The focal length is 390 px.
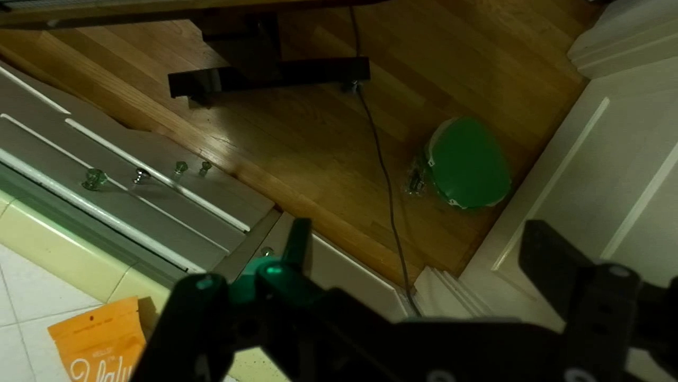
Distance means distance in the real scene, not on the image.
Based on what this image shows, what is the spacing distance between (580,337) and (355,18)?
141.8 centimetres

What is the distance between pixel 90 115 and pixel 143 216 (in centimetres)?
61.3

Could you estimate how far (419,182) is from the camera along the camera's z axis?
1.398m

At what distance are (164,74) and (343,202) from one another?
2.574 feet

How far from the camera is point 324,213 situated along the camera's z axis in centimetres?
143.1

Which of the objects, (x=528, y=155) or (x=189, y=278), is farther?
(x=528, y=155)

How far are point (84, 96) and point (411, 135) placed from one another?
46.34 inches

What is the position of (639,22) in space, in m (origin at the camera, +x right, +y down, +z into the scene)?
(0.816, -0.466, 1.066)

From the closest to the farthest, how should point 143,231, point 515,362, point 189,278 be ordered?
point 515,362 → point 189,278 → point 143,231

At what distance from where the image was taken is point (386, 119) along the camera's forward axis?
4.571ft

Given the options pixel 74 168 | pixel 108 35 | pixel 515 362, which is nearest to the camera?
pixel 515 362

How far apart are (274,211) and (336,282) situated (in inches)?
15.33

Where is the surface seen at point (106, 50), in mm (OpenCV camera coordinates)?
(-829, -500, 1371)

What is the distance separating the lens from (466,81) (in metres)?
1.386

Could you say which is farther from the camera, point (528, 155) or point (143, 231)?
point (528, 155)

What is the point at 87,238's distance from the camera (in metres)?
0.480

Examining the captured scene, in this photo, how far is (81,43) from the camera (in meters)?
1.369

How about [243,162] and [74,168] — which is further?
[243,162]

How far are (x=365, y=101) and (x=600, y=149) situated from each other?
2.419ft

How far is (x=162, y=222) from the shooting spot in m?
0.668

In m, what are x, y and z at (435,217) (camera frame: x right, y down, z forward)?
(0.350, 0.095, 1.446)

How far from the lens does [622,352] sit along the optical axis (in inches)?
3.08

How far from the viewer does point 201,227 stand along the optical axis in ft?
2.474
